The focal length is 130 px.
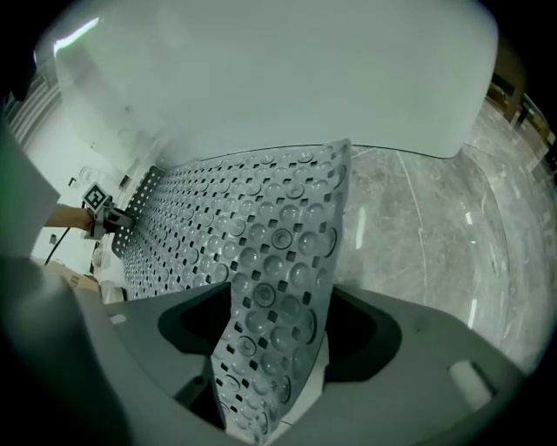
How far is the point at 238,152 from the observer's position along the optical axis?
0.214 meters

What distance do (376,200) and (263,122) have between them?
16.6 centimetres

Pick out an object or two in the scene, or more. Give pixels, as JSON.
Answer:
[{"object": "white wall", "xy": [262, 87]}]

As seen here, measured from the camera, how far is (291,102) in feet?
0.387

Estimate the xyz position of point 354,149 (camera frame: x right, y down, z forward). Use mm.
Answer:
(97, -89, 140)

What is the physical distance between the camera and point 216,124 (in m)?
0.168

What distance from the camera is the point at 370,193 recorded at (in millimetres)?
115

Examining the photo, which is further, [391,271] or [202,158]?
[202,158]

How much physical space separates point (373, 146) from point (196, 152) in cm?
32.3

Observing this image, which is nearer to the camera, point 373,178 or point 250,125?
point 373,178

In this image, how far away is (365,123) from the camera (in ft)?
0.365

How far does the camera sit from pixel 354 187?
123 mm

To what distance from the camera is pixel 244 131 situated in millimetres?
173

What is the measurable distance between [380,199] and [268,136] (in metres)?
0.164

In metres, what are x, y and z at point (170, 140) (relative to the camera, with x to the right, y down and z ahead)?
(-0.240, -0.179, 0.218)

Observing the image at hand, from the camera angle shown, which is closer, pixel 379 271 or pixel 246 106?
pixel 379 271

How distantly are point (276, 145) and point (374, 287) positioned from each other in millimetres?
213

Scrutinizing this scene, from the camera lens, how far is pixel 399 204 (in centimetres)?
10.1
